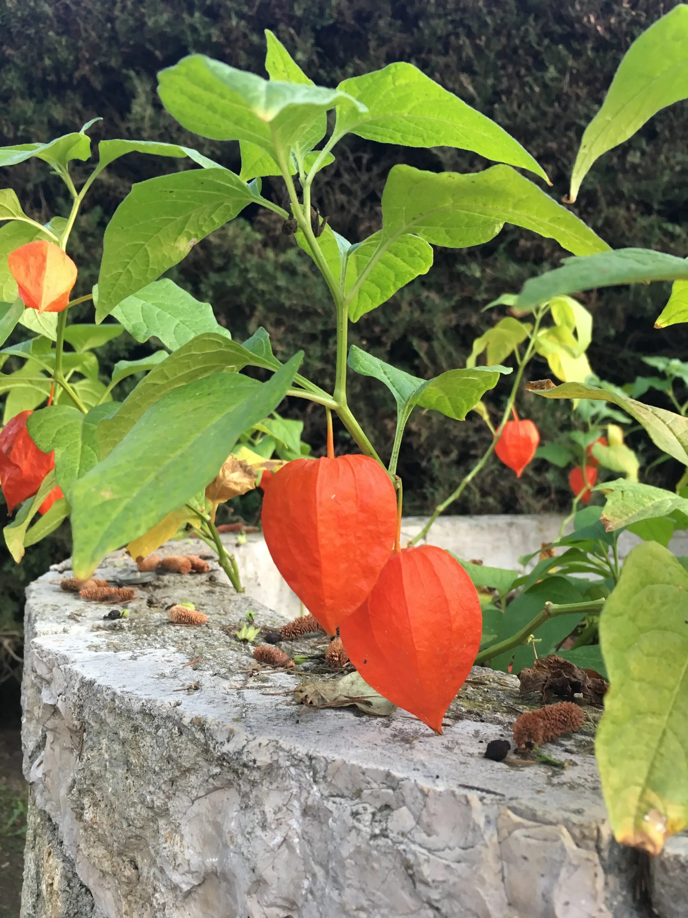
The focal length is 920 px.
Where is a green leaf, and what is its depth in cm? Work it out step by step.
Position in the image: (167, 459)
Edges: (73, 543), (301, 354)
Apparent span = √((301 - 73)² + (543 - 354)²) = 296 px
True span ≈ 8.0 cm
Depth = focal length × true span / apparent span = 920 × 8.0 / 296 = 24.9 cm
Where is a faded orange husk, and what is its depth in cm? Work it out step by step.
Position in the image: (43, 275)
Edges: (26, 244), (61, 309)
Apparent span = √((61 - 26)² + (309 - 244)²) = 74 px
True span ≈ 3.1 cm
Depth = focal length × true span / apparent span = 920 × 3.1 / 74 = 38.5 cm
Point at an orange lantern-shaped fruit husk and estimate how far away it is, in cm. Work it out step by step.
Position in the image: (416, 632)
Edges: (409, 710), (426, 545)
Apparent span = √((426 - 409)² + (710 - 545)²) = 166 px
True span ≈ 5.3 cm
Depth = focal length × true span / apparent span = 920 × 5.3 / 166 = 29.4 cm
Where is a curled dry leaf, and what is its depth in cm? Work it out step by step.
Position in the image: (343, 695)
Edges: (294, 688), (395, 706)
Apparent span = √((395 - 294)² + (706 - 688)²) = 103 px
True span ≈ 3.9 cm
Depth = focal length × true span / apparent span = 920 × 3.9 / 103 = 34.8 cm
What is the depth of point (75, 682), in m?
0.396
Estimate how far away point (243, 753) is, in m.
0.322
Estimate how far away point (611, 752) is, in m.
0.244
